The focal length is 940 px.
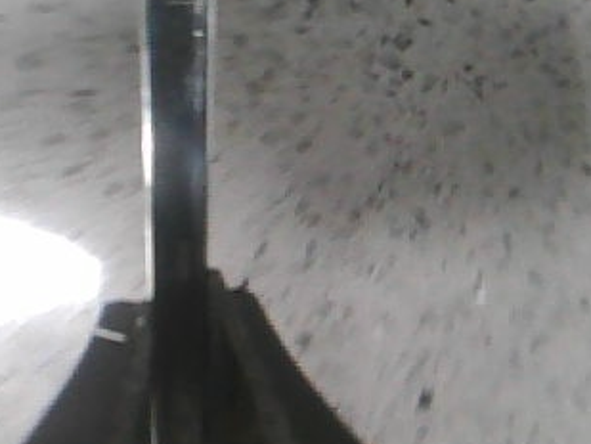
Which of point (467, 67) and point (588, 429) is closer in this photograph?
point (467, 67)

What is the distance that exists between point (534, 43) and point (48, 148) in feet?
0.305

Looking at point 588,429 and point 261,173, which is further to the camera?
point 588,429

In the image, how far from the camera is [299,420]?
0.287 feet

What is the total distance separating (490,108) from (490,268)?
0.032 m

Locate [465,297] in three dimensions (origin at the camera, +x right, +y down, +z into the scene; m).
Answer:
(0.033, 0.014, 0.194)

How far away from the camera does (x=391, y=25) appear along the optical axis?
0.176m

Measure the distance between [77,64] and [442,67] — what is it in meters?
0.068

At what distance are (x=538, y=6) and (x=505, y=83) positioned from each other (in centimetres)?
1.5

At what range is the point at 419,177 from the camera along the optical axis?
0.608ft

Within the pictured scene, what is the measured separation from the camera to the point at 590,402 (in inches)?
8.05

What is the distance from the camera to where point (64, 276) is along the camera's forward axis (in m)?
0.179

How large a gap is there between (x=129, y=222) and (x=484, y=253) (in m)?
0.069

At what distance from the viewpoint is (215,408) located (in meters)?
0.100

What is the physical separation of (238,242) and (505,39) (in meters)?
0.063

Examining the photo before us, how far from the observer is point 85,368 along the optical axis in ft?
0.311

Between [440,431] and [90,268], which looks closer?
[90,268]

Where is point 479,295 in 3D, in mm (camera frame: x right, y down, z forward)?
(35, 14, 194)

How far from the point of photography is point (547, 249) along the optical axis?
194 millimetres

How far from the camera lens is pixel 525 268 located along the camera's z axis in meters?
0.194

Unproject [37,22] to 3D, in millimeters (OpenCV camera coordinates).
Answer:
(-47, -36, 165)
